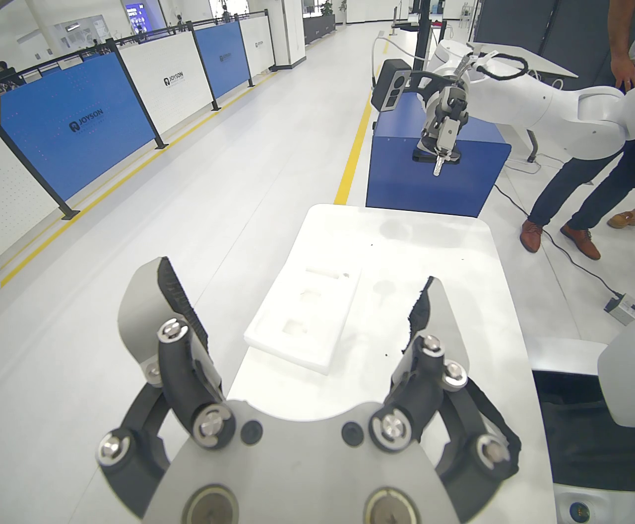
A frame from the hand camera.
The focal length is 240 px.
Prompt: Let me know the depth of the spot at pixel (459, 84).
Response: Depth: 36.1 cm.

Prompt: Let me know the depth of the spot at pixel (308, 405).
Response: Depth: 45.9 cm.

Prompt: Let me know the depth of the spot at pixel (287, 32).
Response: Depth: 482.9 cm.

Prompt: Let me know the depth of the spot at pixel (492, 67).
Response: Depth: 37.4 cm.

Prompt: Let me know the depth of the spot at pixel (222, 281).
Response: Depth: 148.0 cm.

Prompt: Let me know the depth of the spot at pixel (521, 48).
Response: Depth: 209.2 cm.

